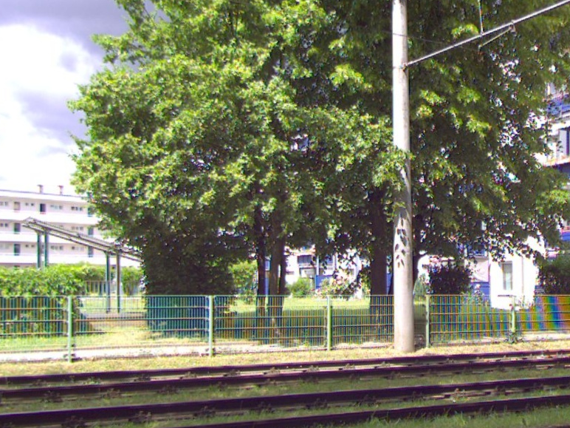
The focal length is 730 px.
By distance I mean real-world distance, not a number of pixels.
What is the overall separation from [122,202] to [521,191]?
1200 centimetres

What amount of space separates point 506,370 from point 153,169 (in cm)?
811

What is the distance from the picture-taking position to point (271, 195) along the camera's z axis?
1524 cm

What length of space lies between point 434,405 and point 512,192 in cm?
1305

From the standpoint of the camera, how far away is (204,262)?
64.3 ft

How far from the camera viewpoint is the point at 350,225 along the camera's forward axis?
64.6 ft

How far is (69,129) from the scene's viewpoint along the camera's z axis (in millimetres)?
17856

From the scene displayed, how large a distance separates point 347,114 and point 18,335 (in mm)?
8443

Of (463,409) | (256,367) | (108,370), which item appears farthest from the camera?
(256,367)

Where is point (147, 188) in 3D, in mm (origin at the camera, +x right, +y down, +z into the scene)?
(-2750, -470, 15237)

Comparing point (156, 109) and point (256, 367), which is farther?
point (156, 109)

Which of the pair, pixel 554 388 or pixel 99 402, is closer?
pixel 99 402

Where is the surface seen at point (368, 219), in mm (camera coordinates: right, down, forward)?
(2250, 135, 19245)

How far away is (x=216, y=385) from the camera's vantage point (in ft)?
33.1

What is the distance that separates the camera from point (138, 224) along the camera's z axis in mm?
17183

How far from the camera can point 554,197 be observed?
19.0 m

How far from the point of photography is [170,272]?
18.3 meters

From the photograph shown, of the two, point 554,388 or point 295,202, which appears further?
point 295,202

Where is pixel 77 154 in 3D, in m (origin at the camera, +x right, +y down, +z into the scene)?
(-4.15, -1.14, 15.40)

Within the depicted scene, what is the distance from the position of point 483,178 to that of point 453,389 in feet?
27.5

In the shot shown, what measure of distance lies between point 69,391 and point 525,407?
587 cm

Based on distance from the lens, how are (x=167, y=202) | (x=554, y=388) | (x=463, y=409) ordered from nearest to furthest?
(x=463, y=409) < (x=554, y=388) < (x=167, y=202)

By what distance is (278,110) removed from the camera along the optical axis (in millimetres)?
14967
